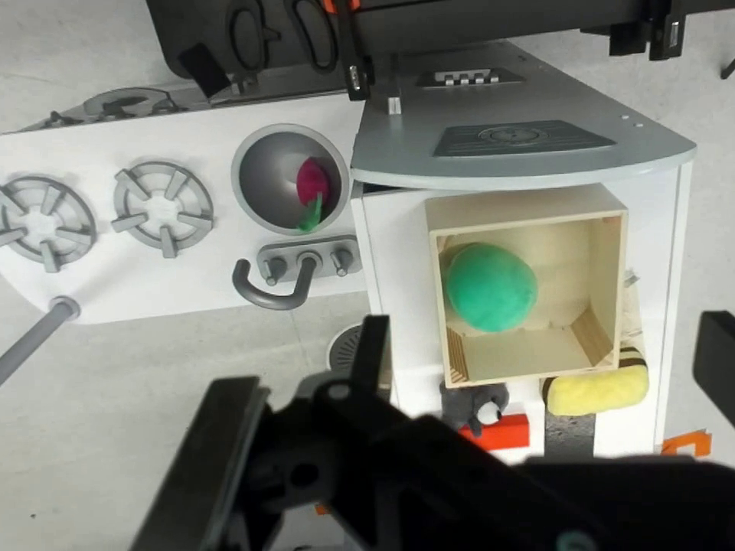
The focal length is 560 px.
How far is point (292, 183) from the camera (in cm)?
82.2
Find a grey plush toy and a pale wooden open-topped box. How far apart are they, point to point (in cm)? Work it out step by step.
Grey plush toy: pixel (474, 404), depth: about 47.9 cm
Pale wooden open-topped box: pixel (576, 238), depth: about 43.6 cm
Difference across the image: about 15.9 cm
Depth difference = 47.9 - 43.6 = 4.3 cm
Distance = sqrt(difference across the image^2 + depth difference^2) = sqrt(15.9^2 + 4.3^2) = 16.5 cm
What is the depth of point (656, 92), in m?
1.18
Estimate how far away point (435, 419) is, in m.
0.10
